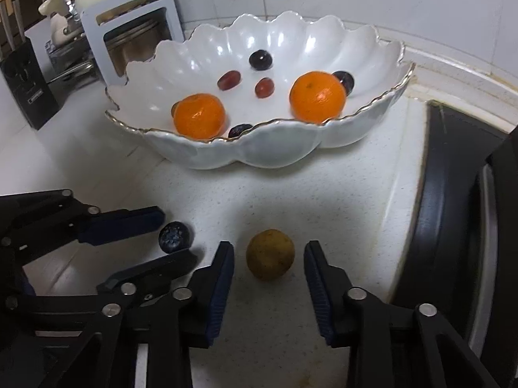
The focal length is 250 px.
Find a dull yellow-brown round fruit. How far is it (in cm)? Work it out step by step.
Position in the image: (270, 249)
Endpoints: (248, 268), (291, 240)
Span in pixels = sqrt((291 - 248)^2 + (268 - 240)^2) = 51 px
Real span: about 2.7 cm
Distance from the camera = focal length * real span / span in pixels = 250 * 2.7 / 51 = 13.2 cm
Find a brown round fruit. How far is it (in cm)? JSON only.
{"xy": [264, 88], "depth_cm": 23.8}
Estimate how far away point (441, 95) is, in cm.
24.0
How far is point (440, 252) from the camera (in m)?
0.121
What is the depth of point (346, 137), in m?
0.148
